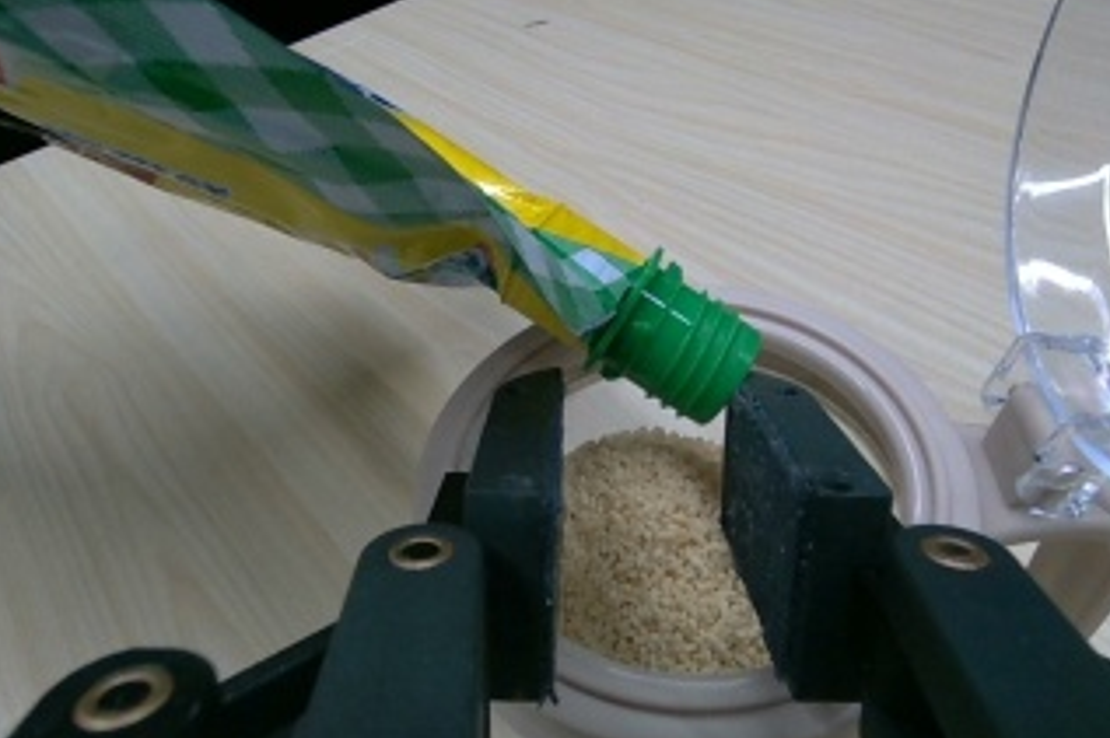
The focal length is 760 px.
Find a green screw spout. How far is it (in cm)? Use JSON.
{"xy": [684, 341], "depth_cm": 9.5}
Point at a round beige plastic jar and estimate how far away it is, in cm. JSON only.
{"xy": [908, 438], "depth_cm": 10.8}
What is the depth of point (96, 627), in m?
0.203
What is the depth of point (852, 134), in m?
0.335
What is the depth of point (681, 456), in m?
0.141
